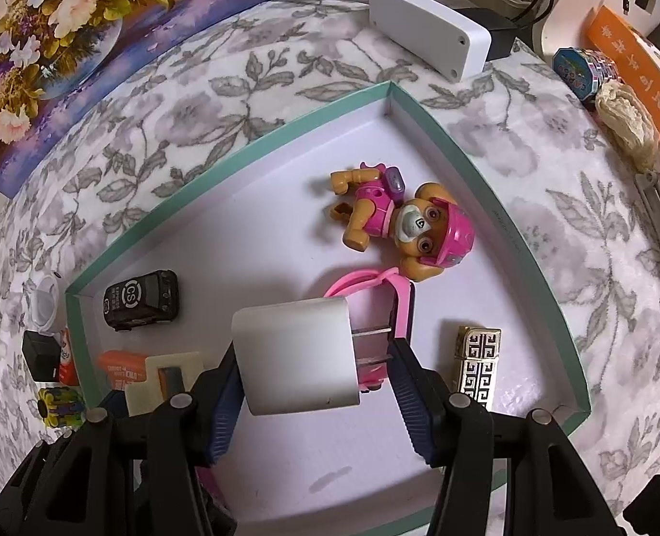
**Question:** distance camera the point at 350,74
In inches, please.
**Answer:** about 7.8 in

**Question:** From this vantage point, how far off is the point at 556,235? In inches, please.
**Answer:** about 5.8 in

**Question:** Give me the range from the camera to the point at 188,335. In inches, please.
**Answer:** about 6.7 in

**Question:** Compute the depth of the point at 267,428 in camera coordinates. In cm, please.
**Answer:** about 15.1 cm

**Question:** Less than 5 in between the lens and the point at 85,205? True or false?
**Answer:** false

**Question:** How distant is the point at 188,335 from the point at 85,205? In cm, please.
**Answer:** about 19.9 cm

